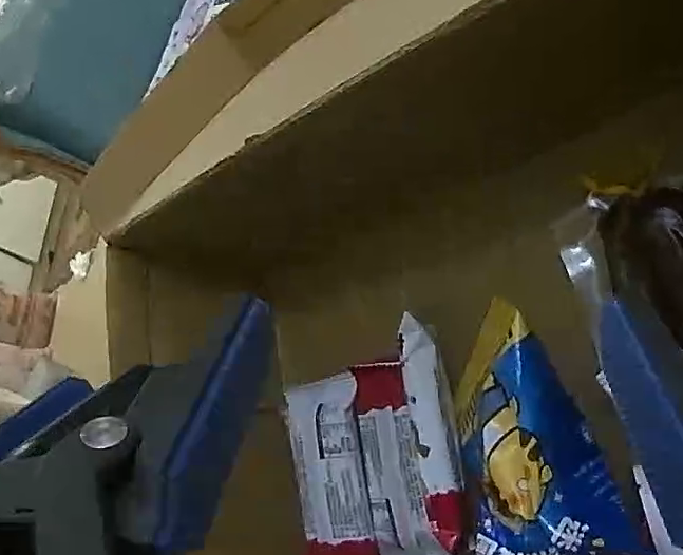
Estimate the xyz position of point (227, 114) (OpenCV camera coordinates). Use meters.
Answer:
(-0.060, -0.082, 0.324)

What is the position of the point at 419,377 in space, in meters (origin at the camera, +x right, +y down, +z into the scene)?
(0.029, 0.039, 0.248)

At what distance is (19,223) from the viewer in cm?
254.0

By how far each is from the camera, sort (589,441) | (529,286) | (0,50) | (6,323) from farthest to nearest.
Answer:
1. (6,323)
2. (0,50)
3. (529,286)
4. (589,441)

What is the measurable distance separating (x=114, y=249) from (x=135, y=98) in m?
0.424

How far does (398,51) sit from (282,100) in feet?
0.239

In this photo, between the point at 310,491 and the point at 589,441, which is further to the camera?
the point at 310,491

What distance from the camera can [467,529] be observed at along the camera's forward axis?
0.232 metres

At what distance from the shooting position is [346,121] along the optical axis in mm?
214

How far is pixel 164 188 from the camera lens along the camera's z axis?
27.7 centimetres

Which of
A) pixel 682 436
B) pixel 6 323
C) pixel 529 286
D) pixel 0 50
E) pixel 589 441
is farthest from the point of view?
pixel 6 323

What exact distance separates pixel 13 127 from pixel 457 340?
489 millimetres

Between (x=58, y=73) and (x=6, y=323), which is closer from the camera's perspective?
(x=58, y=73)

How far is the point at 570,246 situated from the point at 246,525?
0.209 m

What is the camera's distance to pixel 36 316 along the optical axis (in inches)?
89.82

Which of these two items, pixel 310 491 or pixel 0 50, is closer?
pixel 310 491

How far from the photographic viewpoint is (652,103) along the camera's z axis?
217mm

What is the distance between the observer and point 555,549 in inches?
7.71

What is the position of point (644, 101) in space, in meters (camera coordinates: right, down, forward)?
(0.113, -0.063, 0.217)

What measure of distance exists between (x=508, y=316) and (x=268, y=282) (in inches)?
7.05

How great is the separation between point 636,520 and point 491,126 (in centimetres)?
15.0

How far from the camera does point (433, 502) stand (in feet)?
0.780

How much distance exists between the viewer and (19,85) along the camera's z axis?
0.560 meters
